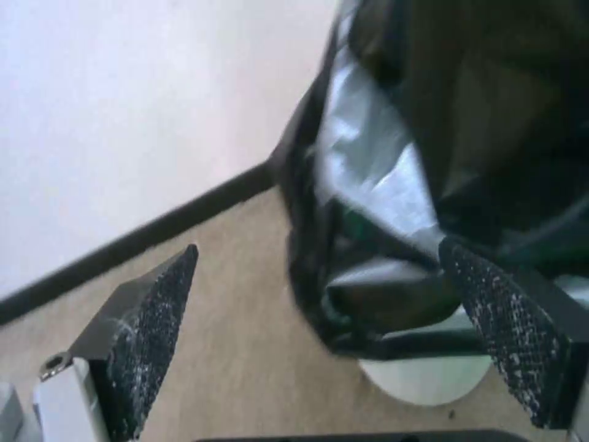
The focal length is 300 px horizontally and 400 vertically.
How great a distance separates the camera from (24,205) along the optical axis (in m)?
0.573

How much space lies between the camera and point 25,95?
0.472 m

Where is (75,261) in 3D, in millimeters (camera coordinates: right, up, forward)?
(-490, -63, 666)

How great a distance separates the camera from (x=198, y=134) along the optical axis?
588 millimetres

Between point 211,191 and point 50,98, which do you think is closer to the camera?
point 50,98

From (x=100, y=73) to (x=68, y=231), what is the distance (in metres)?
0.295

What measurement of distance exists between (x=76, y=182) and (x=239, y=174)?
0.315 meters

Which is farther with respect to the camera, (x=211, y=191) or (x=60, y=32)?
(x=211, y=191)

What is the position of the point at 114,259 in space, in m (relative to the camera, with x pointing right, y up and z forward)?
(-0.404, -0.060, 0.668)

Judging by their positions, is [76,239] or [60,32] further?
[76,239]

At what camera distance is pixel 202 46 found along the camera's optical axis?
504mm

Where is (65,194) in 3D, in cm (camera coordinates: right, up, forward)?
(-45.0, 4.4, 58.4)

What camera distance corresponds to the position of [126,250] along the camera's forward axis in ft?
2.209

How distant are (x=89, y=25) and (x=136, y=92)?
94 mm

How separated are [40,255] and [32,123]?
25.8 cm

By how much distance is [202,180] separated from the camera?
648 millimetres

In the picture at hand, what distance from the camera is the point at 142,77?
1.654 ft

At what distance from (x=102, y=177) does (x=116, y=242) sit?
0.135 m

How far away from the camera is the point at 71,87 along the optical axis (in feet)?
1.583

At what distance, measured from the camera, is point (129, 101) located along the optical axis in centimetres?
51.9

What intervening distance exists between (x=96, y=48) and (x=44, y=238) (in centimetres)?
35.4
